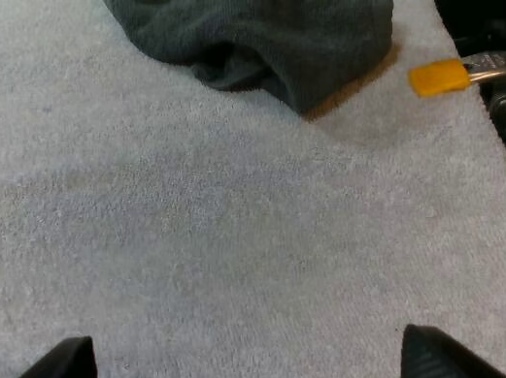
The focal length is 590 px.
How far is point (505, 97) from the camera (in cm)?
40.4
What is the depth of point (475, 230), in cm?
32.2
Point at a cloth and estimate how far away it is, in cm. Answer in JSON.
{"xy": [299, 48], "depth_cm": 38.2}
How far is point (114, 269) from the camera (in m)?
0.346
